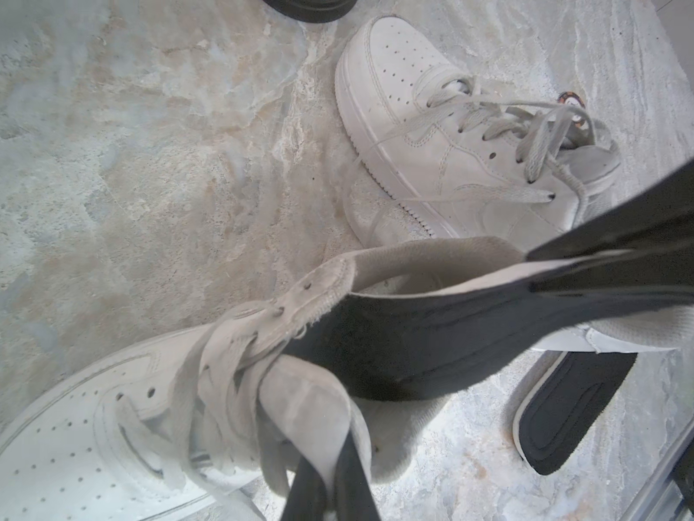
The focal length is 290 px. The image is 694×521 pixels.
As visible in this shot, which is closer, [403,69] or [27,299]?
[27,299]

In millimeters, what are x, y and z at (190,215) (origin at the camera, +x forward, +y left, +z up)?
(195, 109, 29)

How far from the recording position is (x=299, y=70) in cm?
24.0

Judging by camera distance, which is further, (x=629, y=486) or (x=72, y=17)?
(x=629, y=486)

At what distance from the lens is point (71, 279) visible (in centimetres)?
16.6

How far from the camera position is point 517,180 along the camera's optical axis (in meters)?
0.172

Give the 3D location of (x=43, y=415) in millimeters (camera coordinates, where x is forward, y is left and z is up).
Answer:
(146, 167, -79)

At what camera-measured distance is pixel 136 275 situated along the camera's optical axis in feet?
0.587

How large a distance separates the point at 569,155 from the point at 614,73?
35.5 centimetres

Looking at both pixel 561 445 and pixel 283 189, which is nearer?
pixel 283 189

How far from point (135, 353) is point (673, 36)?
74.2 centimetres

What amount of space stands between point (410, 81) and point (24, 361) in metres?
0.304

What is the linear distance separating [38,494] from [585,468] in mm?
427

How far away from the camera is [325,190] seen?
0.763ft

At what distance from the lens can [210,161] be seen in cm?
20.5

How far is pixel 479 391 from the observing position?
10.14 inches

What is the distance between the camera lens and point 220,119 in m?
0.212
